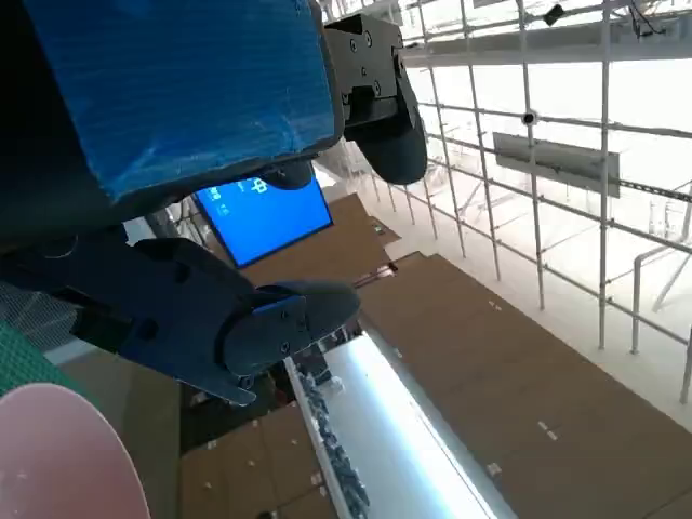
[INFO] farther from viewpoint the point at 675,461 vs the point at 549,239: point at 549,239
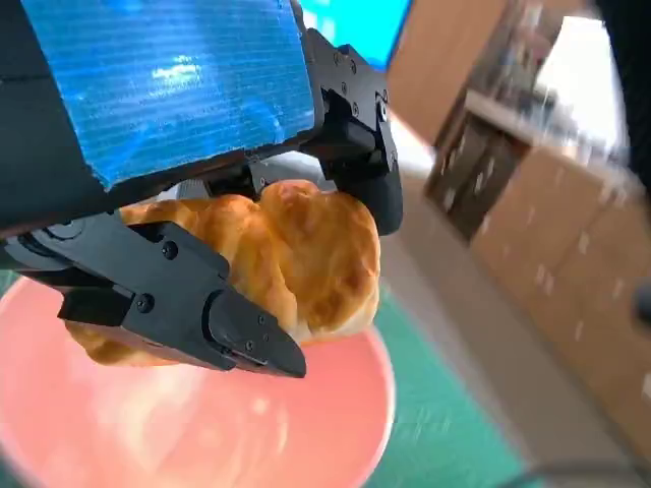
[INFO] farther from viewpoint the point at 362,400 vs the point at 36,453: point at 362,400
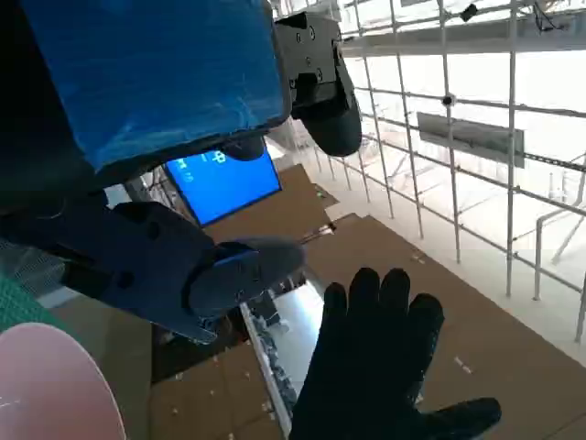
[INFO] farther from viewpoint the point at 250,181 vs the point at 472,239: point at 472,239
